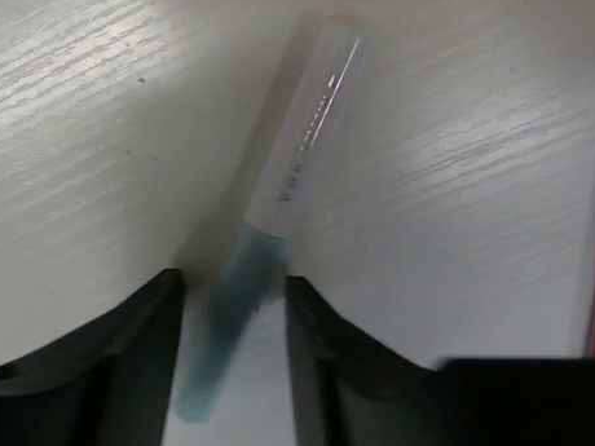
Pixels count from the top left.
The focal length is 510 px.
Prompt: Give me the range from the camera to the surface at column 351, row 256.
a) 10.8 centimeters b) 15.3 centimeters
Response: b

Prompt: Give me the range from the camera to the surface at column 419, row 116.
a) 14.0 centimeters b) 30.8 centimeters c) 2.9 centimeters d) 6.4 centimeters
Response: a

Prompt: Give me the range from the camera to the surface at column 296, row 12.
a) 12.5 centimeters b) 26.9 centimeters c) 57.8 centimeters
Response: a

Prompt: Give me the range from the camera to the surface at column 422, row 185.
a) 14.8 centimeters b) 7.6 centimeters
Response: a

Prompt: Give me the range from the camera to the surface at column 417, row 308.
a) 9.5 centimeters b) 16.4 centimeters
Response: b

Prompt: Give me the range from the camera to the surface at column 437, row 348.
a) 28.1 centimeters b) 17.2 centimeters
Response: b

